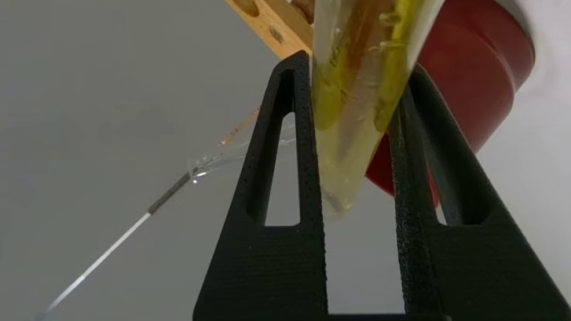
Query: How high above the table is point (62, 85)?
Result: Its height is 6.9 in.
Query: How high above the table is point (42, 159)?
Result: Its height is 8.8 in.
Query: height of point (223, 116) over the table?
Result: It's 4.0 in up.
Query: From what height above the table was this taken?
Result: The camera is at 6.4 in.
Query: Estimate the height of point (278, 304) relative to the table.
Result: Its height is 6.5 in.
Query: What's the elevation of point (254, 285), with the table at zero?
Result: Its height is 6.5 in.
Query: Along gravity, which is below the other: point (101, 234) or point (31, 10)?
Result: It's point (31, 10).
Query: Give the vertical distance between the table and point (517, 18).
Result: Its height is 0.0 in.
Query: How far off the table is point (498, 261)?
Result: It's 5.5 in up.
